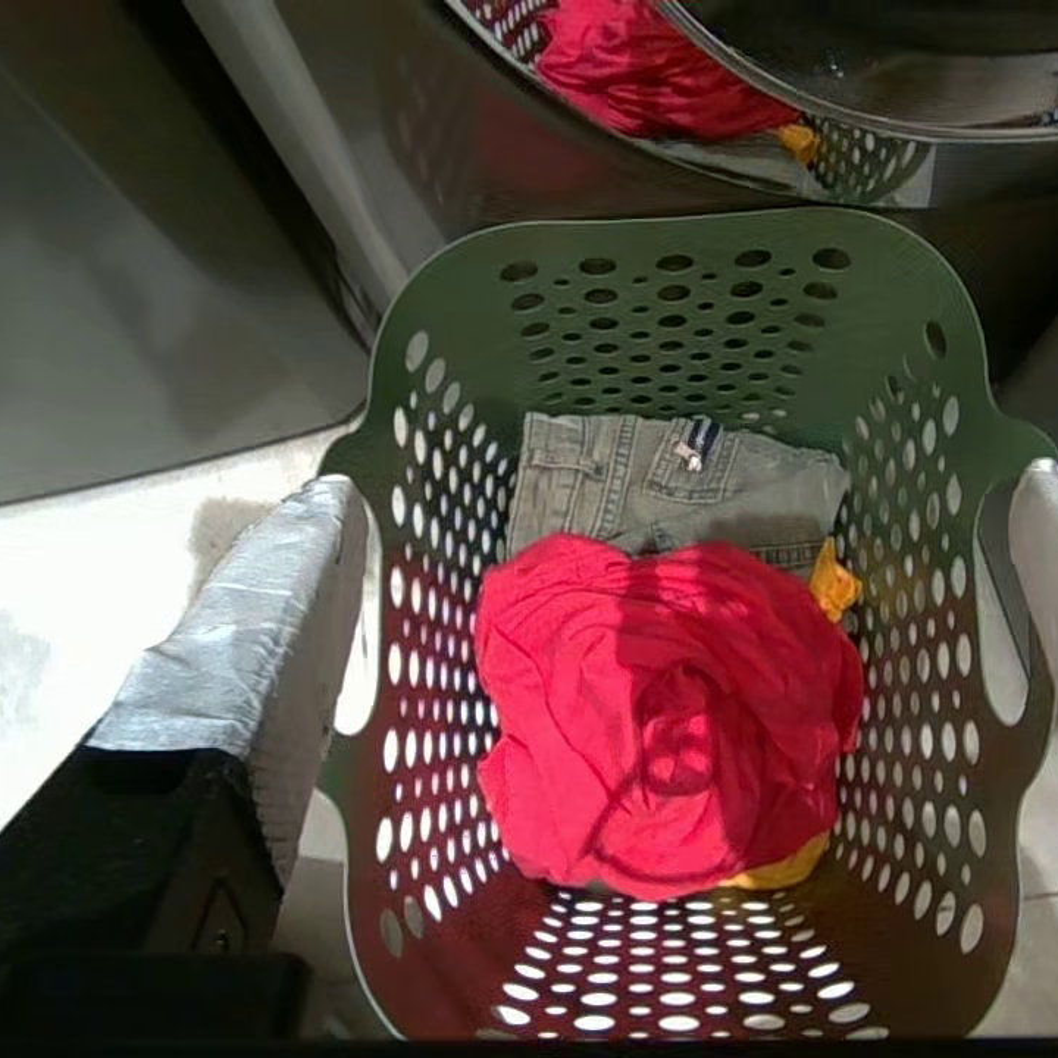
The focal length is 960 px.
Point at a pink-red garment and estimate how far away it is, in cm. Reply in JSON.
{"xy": [669, 714], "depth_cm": 54.1}
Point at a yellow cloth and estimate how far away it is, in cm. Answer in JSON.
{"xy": [836, 587], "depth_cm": 61.8}
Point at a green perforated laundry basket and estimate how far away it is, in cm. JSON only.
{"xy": [681, 278], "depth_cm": 51.5}
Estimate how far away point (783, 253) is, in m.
0.497
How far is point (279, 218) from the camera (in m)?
0.536
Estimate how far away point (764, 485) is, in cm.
63.2
